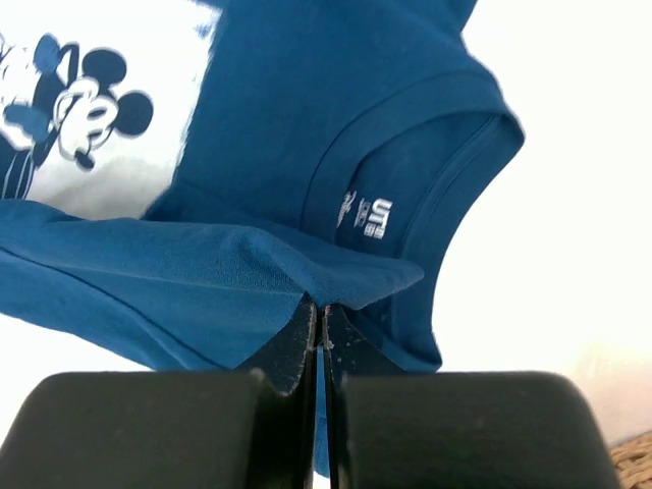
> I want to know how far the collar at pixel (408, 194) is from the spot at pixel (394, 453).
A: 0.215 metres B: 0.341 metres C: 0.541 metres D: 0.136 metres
A
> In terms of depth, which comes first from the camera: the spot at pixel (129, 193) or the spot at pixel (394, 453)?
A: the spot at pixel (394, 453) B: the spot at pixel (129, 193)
A
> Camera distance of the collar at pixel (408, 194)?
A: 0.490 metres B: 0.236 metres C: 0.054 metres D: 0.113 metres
B
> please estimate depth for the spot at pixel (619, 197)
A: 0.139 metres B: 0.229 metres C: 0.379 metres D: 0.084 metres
B
